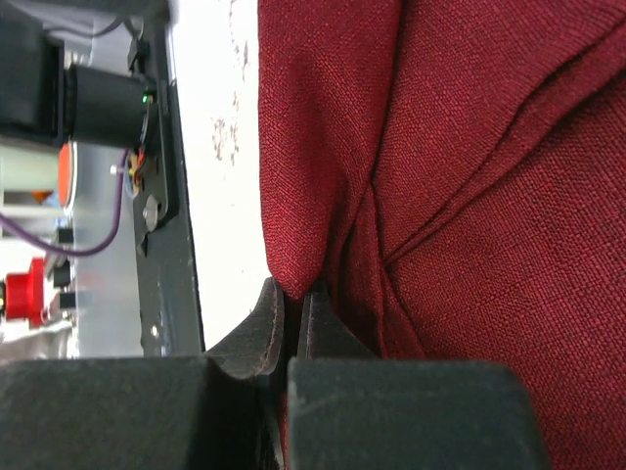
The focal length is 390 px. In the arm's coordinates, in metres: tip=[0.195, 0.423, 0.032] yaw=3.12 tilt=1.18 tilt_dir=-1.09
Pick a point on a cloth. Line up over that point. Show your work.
Cloth: at (444, 136)
Spot straight below the gripper: (327, 286)
Error right in the image ≈ 0.057 m
Error up in the image ≈ 0.048 m
Image right, in the arm's axes = (cos(yaw), sin(yaw)) = (cos(3.12), sin(3.12)) = (-1.000, 0.022)
Image up, in the arm's axes = (-sin(yaw), cos(yaw)) = (-0.022, -1.000)
Move = error right × image right + error up × image up = 0.057 × (-1.000, 0.022) + 0.048 × (-0.022, -1.000) = (-0.058, -0.047) m
Goal = tip + move = (0.195, 0.423) + (-0.058, -0.047) = (0.137, 0.376) m
Length of the move = √((-0.058)² + (-0.047)²) = 0.075 m
Lined up to begin with (within 0.02 m)? 0.075 ≥ 0.02, so no
